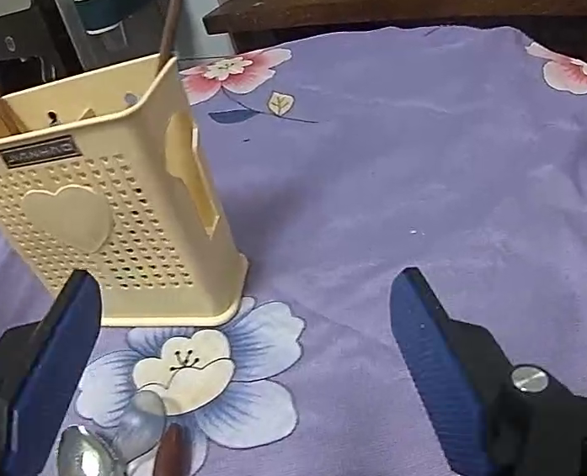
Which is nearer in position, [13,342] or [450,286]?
[13,342]

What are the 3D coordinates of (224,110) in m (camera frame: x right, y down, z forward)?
(-0.075, -0.139, 0.549)

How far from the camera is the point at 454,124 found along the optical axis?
40.9cm

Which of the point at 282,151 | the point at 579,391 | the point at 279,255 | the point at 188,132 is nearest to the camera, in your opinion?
the point at 579,391

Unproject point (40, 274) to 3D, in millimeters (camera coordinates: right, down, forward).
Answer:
(-169, 30, 323)

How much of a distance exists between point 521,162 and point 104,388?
1.053 ft

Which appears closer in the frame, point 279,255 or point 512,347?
point 512,347

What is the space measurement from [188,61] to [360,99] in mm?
720

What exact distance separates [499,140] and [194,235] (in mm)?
242

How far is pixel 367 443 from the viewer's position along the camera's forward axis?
23.6 centimetres

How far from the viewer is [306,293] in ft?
1.07

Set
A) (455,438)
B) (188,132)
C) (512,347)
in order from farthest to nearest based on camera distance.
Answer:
1. (188,132)
2. (512,347)
3. (455,438)

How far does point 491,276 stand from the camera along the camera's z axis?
28.8 cm

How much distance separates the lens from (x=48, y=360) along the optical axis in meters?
0.09

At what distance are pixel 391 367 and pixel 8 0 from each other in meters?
0.92

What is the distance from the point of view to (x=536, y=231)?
11.80 inches

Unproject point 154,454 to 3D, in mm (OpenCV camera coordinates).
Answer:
(-72, 122, 260)

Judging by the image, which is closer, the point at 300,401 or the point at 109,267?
the point at 300,401

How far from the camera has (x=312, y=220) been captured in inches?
14.77

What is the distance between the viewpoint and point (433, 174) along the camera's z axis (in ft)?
1.22

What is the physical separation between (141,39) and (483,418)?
3.483 feet

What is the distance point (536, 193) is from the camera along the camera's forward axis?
0.32 meters

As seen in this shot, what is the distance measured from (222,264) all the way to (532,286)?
0.19 meters
